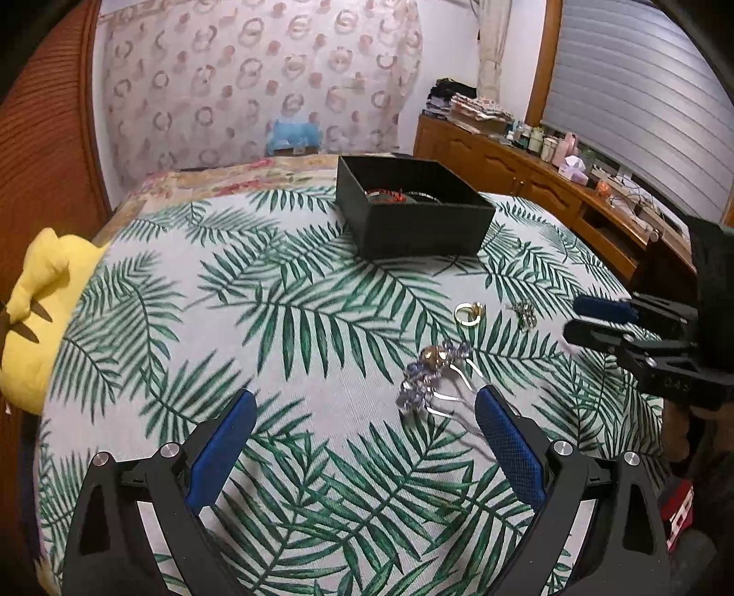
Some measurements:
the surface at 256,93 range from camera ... 137 cm.
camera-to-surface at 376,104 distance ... 168 cm.
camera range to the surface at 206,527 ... 9 cm.
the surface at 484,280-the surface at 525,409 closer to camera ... The surface at 525,409.
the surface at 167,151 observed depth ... 138 cm.
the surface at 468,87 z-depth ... 151 cm.
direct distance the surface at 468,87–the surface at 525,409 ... 231 cm.
